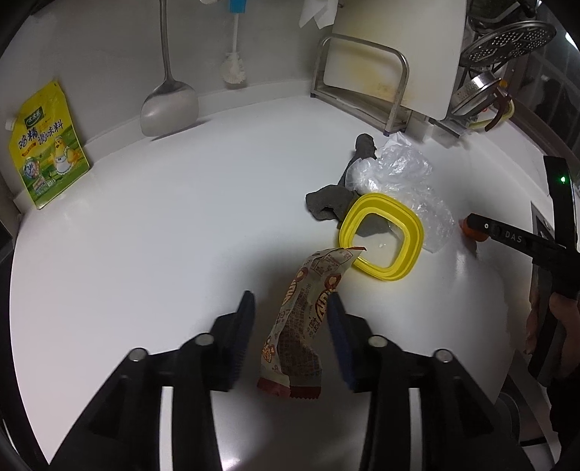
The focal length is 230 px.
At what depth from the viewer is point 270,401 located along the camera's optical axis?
12.2cm

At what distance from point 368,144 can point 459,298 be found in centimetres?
20.3

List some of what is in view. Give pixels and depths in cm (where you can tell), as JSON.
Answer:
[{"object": "white counter", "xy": [160, 233], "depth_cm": 19.6}, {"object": "yellow square lid ring", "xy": [383, 236]}, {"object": "yellow seasoning pouch", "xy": [48, 147]}, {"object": "dark grey rag", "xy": [328, 203], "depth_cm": 20.4}, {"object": "metal ladle", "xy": [169, 105], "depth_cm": 25.6}, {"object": "dish brush", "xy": [235, 64], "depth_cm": 31.5}]

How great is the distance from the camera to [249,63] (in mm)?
340

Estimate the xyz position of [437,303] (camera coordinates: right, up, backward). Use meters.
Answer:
(0.138, -0.063, -0.176)

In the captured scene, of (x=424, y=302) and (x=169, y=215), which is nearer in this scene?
(x=424, y=302)

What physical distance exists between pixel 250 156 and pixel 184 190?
97 mm

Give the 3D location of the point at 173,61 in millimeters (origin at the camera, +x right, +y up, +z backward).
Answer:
(-186, 279, -251)

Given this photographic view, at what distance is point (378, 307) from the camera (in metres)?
0.172

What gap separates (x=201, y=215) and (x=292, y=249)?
96 mm

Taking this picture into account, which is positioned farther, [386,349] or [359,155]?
[359,155]

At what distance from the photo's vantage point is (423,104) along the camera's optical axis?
0.962 feet

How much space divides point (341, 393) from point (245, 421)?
68mm

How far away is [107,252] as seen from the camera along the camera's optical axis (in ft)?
0.573

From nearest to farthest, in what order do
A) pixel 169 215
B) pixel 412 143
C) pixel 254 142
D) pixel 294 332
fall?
pixel 294 332 < pixel 169 215 < pixel 254 142 < pixel 412 143

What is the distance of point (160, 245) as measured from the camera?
187 millimetres

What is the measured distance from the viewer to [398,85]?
0.302 m

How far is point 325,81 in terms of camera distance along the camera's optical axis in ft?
1.375
